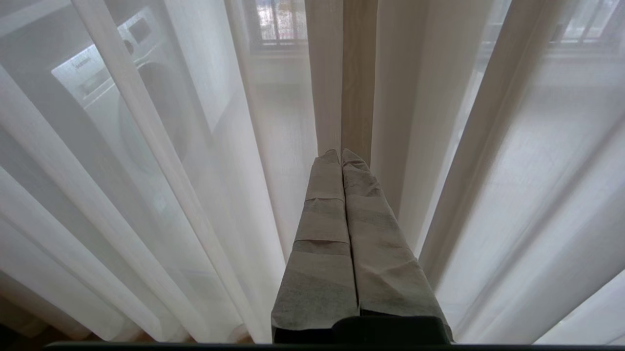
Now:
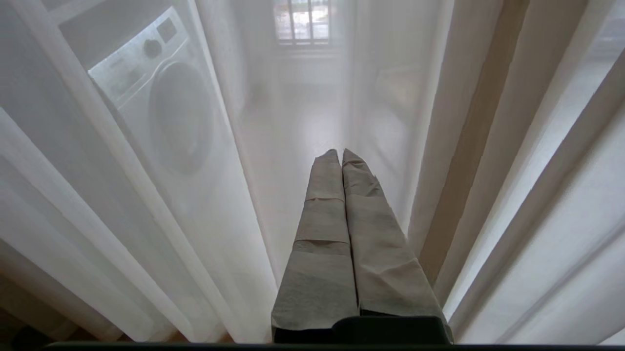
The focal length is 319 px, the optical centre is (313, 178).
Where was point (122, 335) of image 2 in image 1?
[90, 333]
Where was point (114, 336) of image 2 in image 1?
[82, 334]
